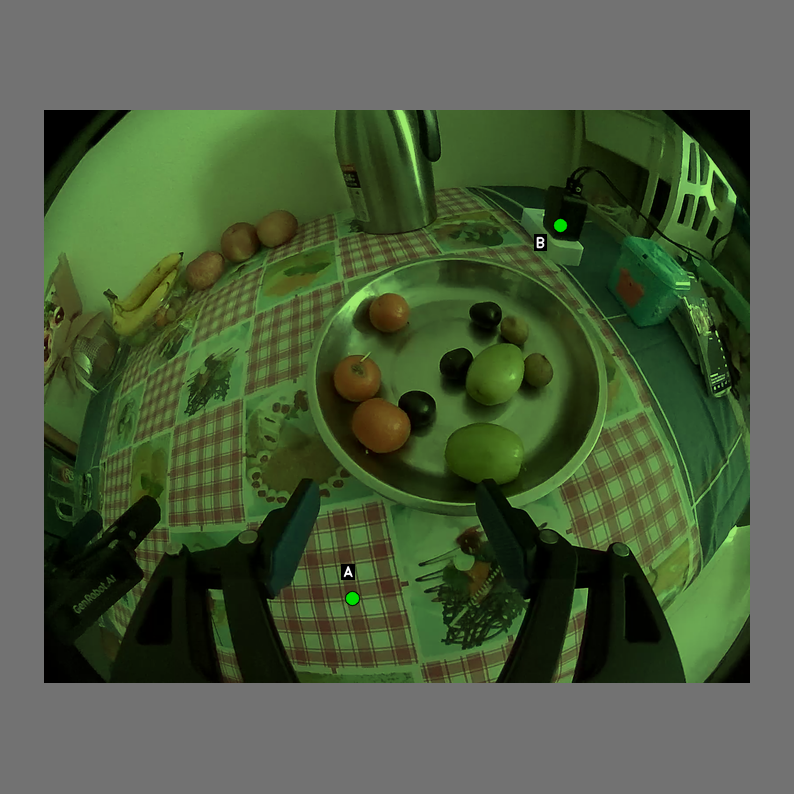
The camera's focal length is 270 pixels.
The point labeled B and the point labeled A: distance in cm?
About 41.5 cm.
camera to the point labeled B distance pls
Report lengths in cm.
It's about 21.4 cm away.
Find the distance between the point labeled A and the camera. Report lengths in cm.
Approximately 15.1 cm.
